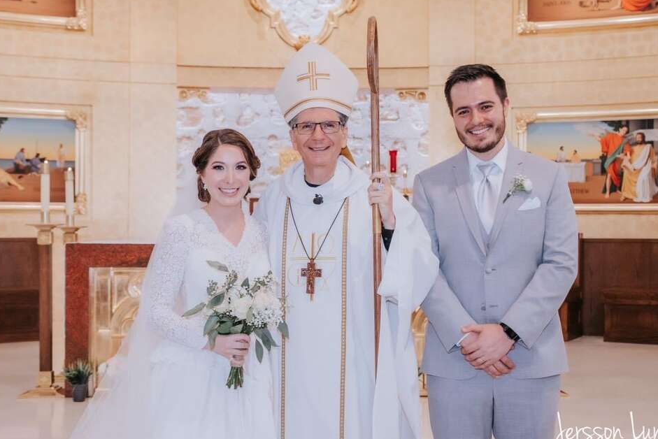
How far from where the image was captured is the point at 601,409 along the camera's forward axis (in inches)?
241

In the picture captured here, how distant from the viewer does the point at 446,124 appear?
11143 mm

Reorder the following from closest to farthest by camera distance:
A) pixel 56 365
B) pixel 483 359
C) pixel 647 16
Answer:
pixel 483 359
pixel 56 365
pixel 647 16

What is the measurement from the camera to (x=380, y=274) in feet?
9.88

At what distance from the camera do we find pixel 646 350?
9239 mm

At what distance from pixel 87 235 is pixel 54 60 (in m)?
2.44

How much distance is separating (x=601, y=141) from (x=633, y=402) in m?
5.41

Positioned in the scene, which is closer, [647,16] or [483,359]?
[483,359]

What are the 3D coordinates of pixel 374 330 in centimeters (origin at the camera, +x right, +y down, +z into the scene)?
(18, 45, 309)

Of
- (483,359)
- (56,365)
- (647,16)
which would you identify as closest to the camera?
(483,359)

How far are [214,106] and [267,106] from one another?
78 cm

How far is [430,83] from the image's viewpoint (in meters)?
11.2

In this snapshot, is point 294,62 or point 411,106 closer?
point 294,62

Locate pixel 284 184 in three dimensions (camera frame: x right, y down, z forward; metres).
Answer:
(-0.19, -0.15, 3.33)

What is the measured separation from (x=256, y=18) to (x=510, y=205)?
9.03 metres

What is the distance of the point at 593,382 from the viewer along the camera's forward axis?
7.20 meters

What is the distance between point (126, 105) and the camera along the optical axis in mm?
10896

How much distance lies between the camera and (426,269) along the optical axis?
2.93 meters

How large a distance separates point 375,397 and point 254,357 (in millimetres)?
509

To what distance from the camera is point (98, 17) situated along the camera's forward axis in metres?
10.8

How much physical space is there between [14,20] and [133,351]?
856 cm

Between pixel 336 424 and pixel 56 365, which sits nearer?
pixel 336 424

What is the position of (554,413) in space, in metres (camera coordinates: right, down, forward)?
(0.85, 0.73, 2.90)
